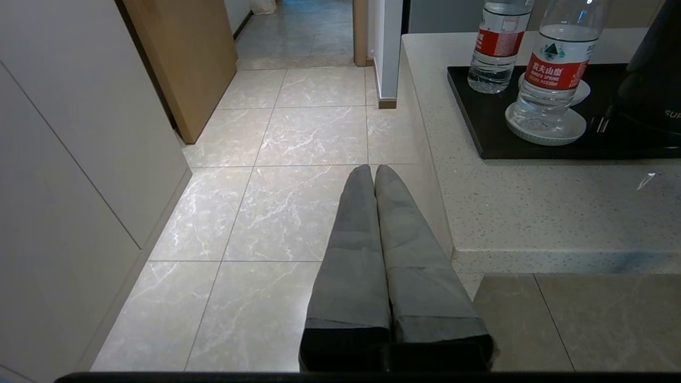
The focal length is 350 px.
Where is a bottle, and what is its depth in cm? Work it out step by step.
Position in the image: (497, 57)
Endpoints: (477, 38), (518, 49)
Apparent span = √((518 − 477)² + (49 − 38)²) = 42 px
Actual span ≈ 6.1 cm
Depth = focal length × actual span / apparent span = 350 × 6.1 / 42 = 50.8 cm
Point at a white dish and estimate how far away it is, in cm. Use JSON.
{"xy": [547, 139], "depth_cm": 44.9}
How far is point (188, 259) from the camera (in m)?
1.409
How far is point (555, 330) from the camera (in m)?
1.115
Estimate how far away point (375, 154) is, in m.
1.932
